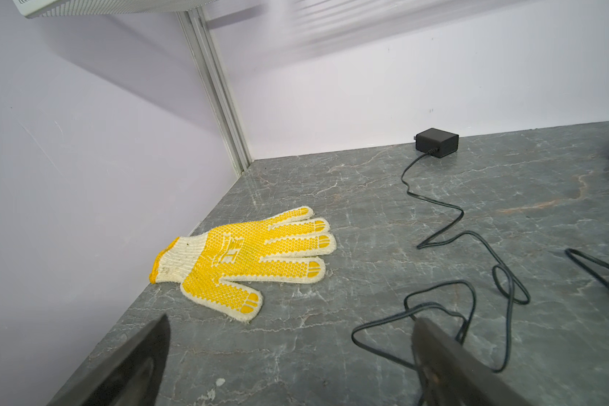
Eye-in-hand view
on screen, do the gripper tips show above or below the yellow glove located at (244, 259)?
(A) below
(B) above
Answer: (A)
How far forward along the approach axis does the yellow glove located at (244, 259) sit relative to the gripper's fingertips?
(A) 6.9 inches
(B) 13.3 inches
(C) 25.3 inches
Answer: (A)
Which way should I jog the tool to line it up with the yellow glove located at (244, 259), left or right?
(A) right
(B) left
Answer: (B)
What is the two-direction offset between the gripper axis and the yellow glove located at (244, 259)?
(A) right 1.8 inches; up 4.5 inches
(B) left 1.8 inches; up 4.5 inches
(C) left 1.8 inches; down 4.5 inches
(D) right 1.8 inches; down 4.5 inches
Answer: (C)
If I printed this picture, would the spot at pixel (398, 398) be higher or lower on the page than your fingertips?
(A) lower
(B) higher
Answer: (A)
